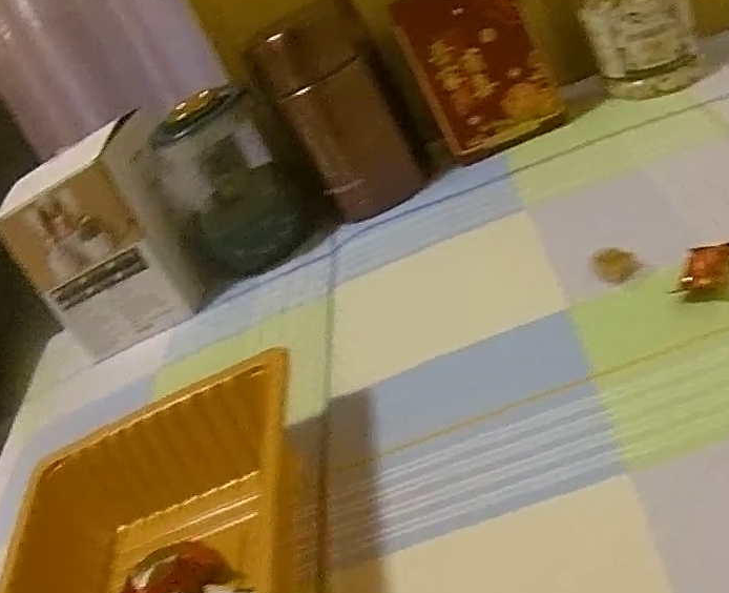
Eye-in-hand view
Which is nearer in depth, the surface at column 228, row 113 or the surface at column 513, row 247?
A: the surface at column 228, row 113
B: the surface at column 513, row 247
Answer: B: the surface at column 513, row 247
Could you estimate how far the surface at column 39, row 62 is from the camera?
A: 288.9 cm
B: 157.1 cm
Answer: B: 157.1 cm
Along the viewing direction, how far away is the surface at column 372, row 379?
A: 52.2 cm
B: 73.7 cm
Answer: A: 52.2 cm
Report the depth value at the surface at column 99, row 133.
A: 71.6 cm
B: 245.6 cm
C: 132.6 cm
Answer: A: 71.6 cm
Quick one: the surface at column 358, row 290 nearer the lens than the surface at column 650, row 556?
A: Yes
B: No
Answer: B: No
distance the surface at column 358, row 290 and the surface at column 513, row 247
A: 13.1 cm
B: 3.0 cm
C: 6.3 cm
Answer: A: 13.1 cm
